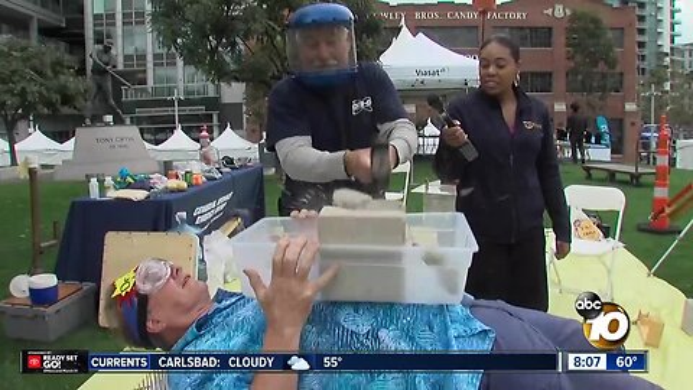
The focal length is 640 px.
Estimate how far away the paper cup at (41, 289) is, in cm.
332.6
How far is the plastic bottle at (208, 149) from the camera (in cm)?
583.0
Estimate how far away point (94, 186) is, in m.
3.912
